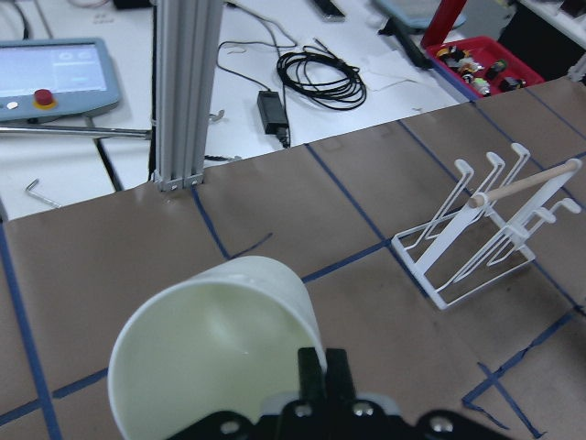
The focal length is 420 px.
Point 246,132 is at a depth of 868 mm.
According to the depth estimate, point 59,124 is 752 mm from the camera.
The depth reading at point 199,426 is 105 mm.
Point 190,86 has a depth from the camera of 498 mm.
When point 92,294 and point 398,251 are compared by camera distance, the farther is point 398,251.
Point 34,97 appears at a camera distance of 734 mm.
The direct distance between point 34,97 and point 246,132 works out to 379 mm.
